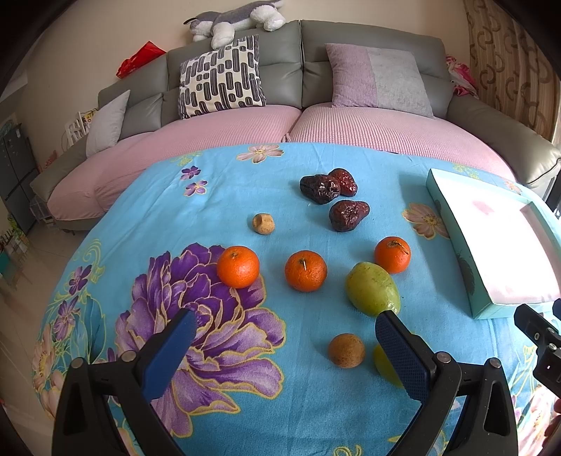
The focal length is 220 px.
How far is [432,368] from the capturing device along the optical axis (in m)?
0.056

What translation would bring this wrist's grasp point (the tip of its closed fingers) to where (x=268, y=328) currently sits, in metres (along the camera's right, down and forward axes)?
(-0.012, 0.029, 0.032)

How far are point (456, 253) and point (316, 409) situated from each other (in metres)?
0.212

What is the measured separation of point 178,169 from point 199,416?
1.324ft

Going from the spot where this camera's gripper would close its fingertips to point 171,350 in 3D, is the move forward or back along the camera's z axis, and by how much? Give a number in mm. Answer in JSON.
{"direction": "back", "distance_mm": 55}

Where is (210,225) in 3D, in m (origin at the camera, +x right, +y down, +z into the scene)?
(-0.090, -0.027, 0.251)

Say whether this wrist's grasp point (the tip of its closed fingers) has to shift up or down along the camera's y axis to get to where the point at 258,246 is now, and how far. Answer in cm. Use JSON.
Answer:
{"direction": "up", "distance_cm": 3.5}

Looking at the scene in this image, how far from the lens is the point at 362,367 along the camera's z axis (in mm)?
133

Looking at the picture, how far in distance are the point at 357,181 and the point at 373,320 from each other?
0.208m

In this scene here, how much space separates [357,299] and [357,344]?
0.036m

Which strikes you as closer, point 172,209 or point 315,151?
point 172,209

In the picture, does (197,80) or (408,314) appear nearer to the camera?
(408,314)

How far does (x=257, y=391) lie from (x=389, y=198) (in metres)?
0.271

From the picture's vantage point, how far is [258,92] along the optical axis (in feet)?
2.276

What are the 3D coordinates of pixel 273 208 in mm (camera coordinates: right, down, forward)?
(-14, -48, 264)

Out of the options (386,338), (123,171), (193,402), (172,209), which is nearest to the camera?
(386,338)

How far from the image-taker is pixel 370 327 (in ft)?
0.504

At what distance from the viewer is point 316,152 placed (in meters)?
0.357

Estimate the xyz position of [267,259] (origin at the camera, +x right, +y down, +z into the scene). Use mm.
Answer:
(-16, 12, 209)

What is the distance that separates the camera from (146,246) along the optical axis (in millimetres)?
233

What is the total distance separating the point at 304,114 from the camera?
67.7 centimetres

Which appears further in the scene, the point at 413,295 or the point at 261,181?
the point at 261,181

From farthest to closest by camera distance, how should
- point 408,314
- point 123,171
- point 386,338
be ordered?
1. point 123,171
2. point 408,314
3. point 386,338

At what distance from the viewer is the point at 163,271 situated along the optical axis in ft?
0.673

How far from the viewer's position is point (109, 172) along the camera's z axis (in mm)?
575

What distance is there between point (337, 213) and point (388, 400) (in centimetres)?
17.8

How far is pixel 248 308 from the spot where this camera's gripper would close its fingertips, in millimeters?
55
